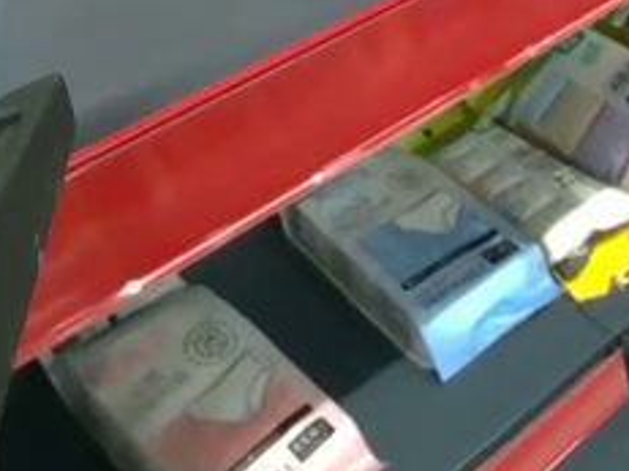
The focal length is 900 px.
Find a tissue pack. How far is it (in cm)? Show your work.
Pixel: (420, 254)
Edges: (364, 312), (475, 200)
Size in the image = √((475 − 364)² + (312 − 200)²) = 158 px
Actual size ≈ 12.6 cm
Distance from the camera = focal length × actual size / size in the image = 900 × 12.6 / 158 = 71.8 cm
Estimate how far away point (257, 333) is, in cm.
64.5
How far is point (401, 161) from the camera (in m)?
0.774
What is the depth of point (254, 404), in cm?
60.1
